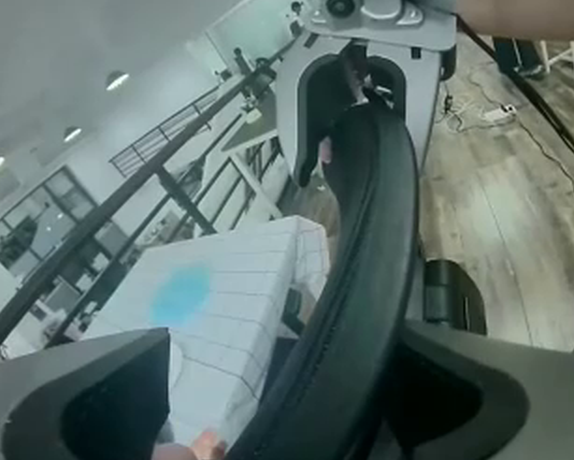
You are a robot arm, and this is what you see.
**Has the spot at pixel (129, 356) got more than 20 centimeters of space between it and the camera?**
no

**Camera distance of the spot at pixel (171, 285)? Roughly is fine.**
92 centimeters

**Between the spot at pixel (346, 143) and the spot at pixel (129, 356), how far is it? Roughly is fine.**
17 centimeters

**the camera and the spot at pixel (438, 204) more than 95 centimeters apart?**
yes

**Let me check the distance from the spot at pixel (17, 60) to the spot at pixel (369, 15). Roughly is fine.**
484 centimeters

**Judging from the image, how far is the spot at pixel (176, 184) from the spot at pixel (171, 285)? Roughly is fine.**
93 centimeters

